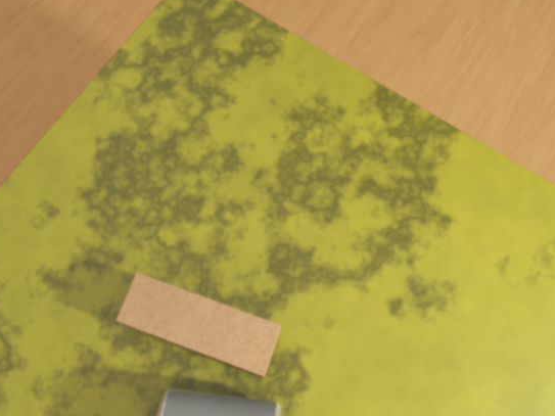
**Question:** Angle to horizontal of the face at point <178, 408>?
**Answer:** 36 degrees

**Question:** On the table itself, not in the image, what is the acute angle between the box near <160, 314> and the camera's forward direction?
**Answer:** 76 degrees

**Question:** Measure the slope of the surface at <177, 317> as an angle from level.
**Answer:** 0 degrees

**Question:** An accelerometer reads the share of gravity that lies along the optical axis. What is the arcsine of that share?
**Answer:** 73 degrees

